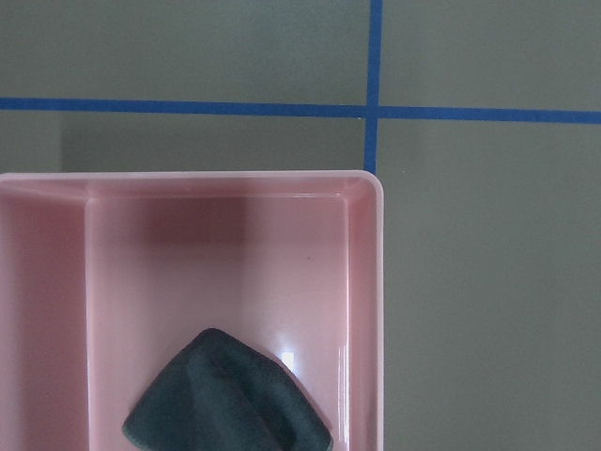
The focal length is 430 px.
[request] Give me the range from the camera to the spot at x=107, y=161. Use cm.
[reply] 37
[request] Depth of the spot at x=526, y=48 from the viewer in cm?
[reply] 36
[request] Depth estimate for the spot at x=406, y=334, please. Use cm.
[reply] 37
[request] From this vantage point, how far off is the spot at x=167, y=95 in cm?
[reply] 37
